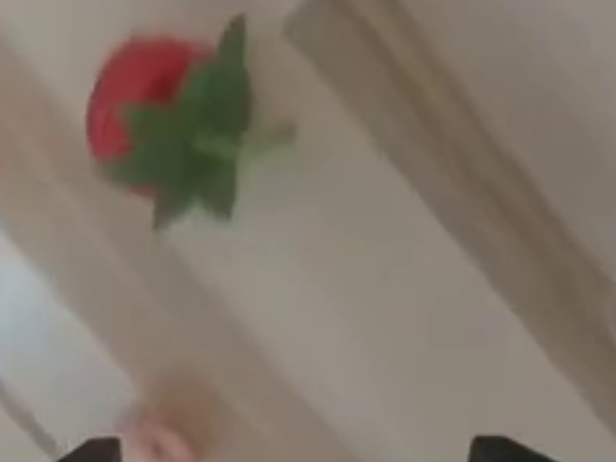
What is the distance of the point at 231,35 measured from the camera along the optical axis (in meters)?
0.183

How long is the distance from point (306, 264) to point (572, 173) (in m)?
0.060

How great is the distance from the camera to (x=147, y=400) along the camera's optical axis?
22.4 centimetres

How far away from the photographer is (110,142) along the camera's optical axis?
6.57 inches

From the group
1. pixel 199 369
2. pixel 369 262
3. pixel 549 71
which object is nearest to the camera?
pixel 549 71

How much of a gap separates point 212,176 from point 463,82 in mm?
53

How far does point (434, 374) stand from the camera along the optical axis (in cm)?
20.0

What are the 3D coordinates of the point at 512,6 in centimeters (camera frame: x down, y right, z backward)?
(-4.1, 3.8, -16.9)

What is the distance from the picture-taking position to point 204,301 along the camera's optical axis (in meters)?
0.209

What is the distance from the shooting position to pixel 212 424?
22.1 cm

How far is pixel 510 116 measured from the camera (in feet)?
0.578

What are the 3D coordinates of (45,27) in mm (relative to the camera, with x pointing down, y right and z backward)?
(-46, -60, -194)

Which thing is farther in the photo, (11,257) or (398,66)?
(11,257)

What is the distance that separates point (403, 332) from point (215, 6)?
0.272 ft

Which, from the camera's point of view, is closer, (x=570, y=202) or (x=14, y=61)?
(x=570, y=202)

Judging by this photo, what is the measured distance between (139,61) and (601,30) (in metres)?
0.086

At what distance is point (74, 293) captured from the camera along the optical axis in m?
0.218

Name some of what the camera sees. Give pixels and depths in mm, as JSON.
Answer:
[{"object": "red strawberry", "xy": [170, 121], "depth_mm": 166}]
